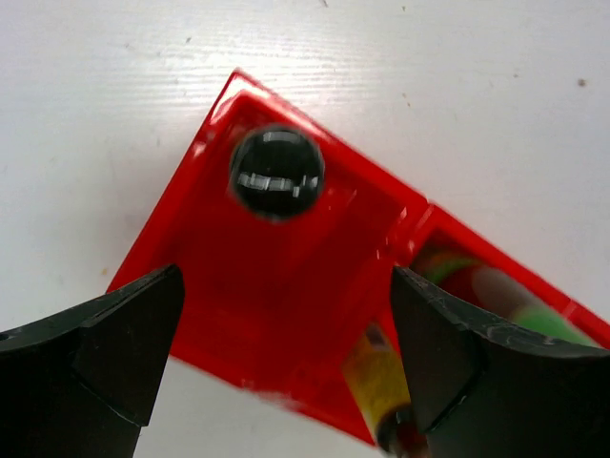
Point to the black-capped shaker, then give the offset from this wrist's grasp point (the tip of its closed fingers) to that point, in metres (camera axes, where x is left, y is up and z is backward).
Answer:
(277, 173), offset (0.003, 0.041, -0.002)

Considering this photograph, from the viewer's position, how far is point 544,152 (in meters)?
0.29

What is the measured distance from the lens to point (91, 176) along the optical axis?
0.24m

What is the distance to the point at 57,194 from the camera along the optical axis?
245mm

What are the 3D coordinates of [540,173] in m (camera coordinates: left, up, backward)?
(-0.192, 0.047, -0.292)

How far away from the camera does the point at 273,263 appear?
27.8 cm

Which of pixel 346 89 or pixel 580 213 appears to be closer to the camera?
pixel 346 89

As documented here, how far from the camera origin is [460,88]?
26.5 centimetres

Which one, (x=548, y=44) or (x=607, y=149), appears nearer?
(x=548, y=44)

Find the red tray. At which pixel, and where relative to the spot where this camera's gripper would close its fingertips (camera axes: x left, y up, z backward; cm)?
(237, 287), offset (3.9, -2.4, -12.9)

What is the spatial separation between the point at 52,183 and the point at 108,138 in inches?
1.86

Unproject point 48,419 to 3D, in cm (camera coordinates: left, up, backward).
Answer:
(4.8, -3.6, -7.2)

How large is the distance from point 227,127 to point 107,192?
4.74 inches

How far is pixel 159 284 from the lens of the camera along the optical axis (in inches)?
4.97

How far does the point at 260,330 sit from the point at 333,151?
16.0 centimetres

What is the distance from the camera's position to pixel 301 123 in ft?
0.60

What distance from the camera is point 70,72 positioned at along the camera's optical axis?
227mm

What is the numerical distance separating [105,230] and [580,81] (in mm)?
362

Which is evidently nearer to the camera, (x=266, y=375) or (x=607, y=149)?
(x=266, y=375)
